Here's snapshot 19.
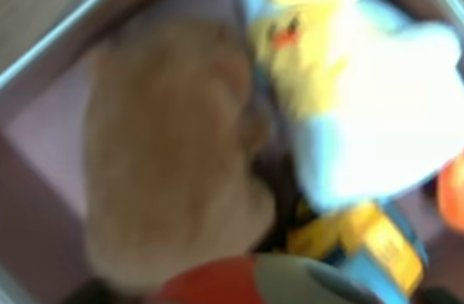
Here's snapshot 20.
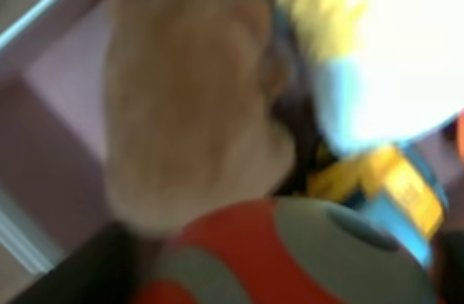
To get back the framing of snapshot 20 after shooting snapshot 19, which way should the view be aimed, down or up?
down
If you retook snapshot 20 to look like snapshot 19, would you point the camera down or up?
up
